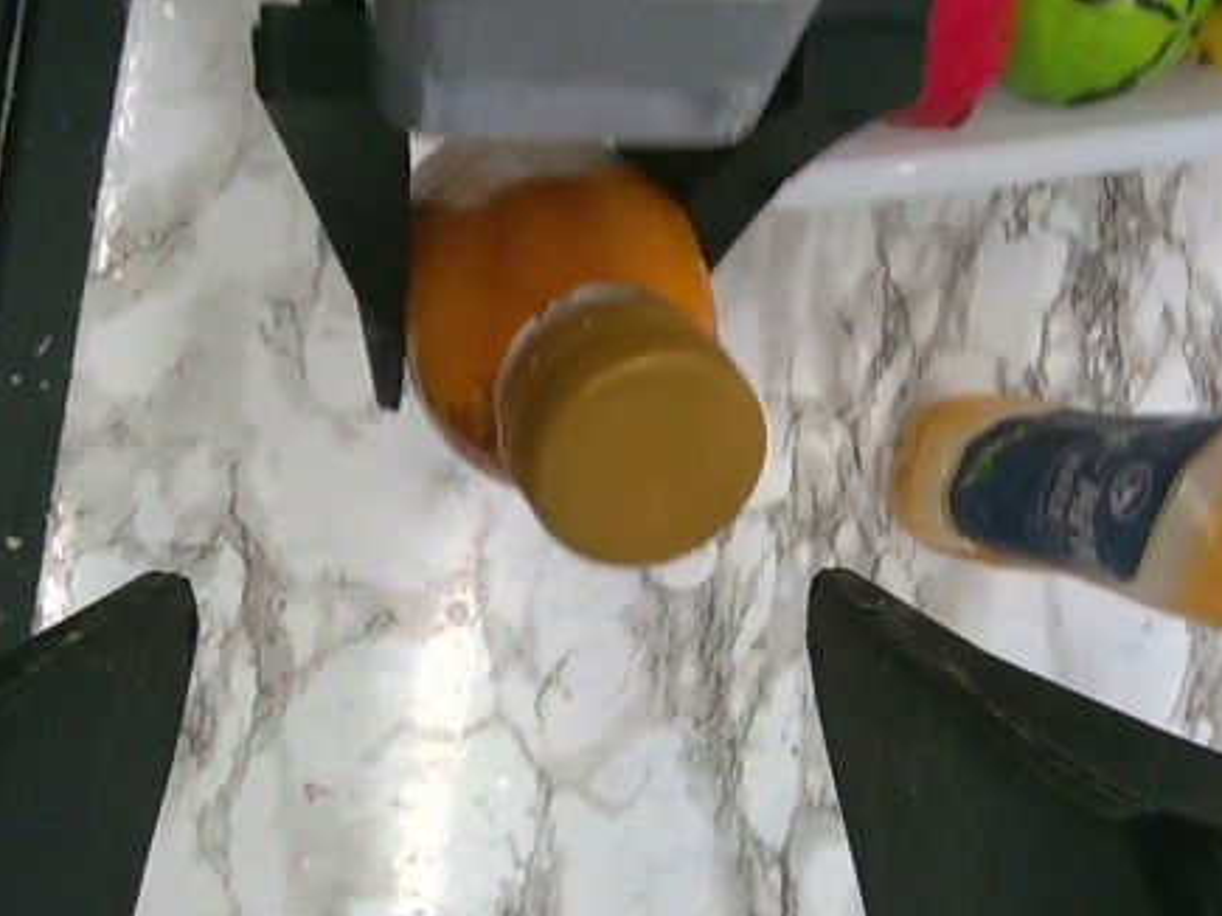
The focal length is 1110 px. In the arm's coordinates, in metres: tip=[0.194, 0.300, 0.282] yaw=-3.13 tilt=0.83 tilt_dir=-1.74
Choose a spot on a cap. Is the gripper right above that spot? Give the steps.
Cap: at (630, 420)
Going straight down, the gripper lands at: (380, 466)
Offset right in the picture ≈ 0.022 m
Offset up in the picture ≈ 0.023 m
Picture right, in the arm's axes = (cos(yaw), sin(yaw)) = (cos(-3.13), sin(-3.13)) = (-1.000, -0.012)
Picture up, in the arm's axes = (-sin(yaw), cos(yaw)) = (0.012, -1.000)
Move = offset right * picture right + offset up * picture up = 0.022 * (-1.000, -0.012) + 0.023 * (0.012, -1.000) = (-0.022, -0.023) m
Target = tip + move = (0.194, 0.300) + (-0.022, -0.023) = (0.172, 0.277) m
Length of the move = sqrt((-0.022)^2 + (-0.023)^2) = 0.032 m
Lined up (within 0.02 m)? 0.032 >= 0.02, so no
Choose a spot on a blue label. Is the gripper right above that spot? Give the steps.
Blue label: at (1068, 490)
Going straight down, the gripper lands at: (380, 466)
Offset right in the picture ≈ 0.205 m
Offset up in the picture ≈ -0.004 m
Picture right, in the arm's axes = (cos(yaw), sin(yaw)) = (cos(-3.13), sin(-3.13)) = (-1.000, -0.012)
Picture up, in the arm's axes = (-sin(yaw), cos(yaw)) = (0.012, -1.000)
Move = offset right * picture right + offset up * picture up = 0.205 * (-1.000, -0.012) + (-0.004) * (0.012, -1.000) = (-0.205, 0.002) m
Target = tip + move = (0.194, 0.300) + (-0.205, 0.002) = (-0.011, 0.302) m
Length of the move = sqrt((-0.205)^2 + 0.002^2) = 0.205 m
Lined up (within 0.02 m)? 0.205 >= 0.02, so no
